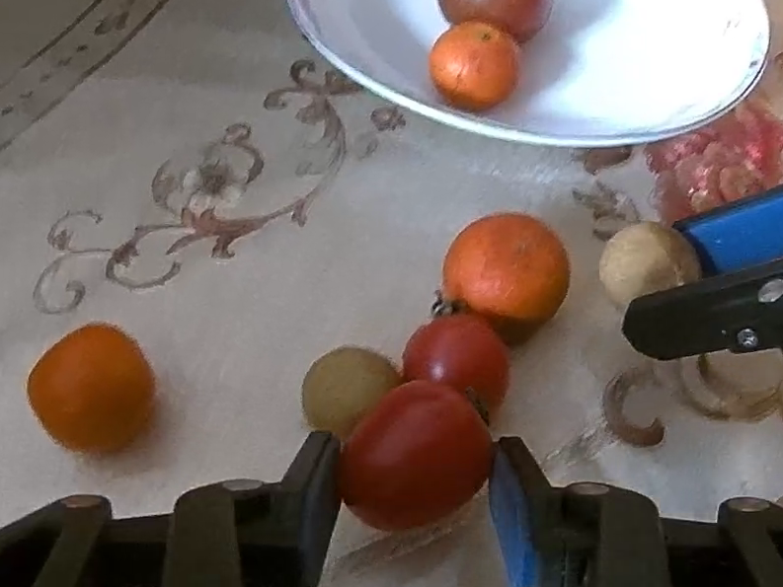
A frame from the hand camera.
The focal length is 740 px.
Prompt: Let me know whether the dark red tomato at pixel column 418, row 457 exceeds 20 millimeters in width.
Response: Yes.

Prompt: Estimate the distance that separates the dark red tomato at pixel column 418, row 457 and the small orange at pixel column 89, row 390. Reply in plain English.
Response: A straight line from the dark red tomato at pixel column 418, row 457 to the small orange at pixel column 89, row 390 would be 83 millimeters long.

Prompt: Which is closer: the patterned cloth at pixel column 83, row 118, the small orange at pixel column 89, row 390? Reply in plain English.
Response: Of the patterned cloth at pixel column 83, row 118 and the small orange at pixel column 89, row 390, the camera is closer to the small orange.

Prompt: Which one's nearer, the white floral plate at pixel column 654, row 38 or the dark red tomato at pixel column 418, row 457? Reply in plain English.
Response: Of the white floral plate at pixel column 654, row 38 and the dark red tomato at pixel column 418, row 457, the one in front from the camera's view is the dark red tomato.

